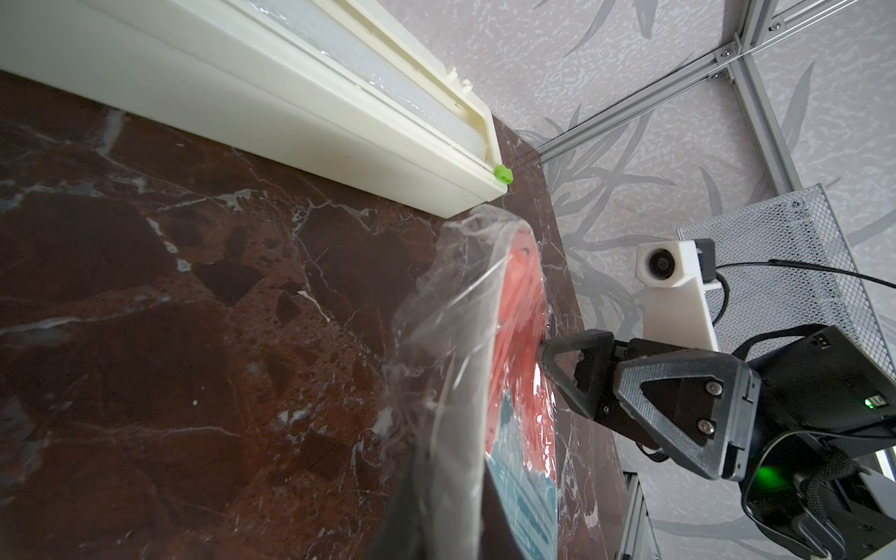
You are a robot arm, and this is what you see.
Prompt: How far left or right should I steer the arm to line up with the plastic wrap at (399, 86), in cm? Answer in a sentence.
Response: The lateral shift required before the jaws line up with the plastic wrap at (399, 86) is 3.2 cm left.

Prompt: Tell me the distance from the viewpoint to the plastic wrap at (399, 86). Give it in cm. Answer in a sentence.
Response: By my estimate, the plastic wrap at (399, 86) is 21.5 cm from the camera.

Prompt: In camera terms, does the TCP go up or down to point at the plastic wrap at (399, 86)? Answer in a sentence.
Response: Judging by the wrist camera, the tool tip reaches alignment with the plastic wrap at (399, 86) by moving up.

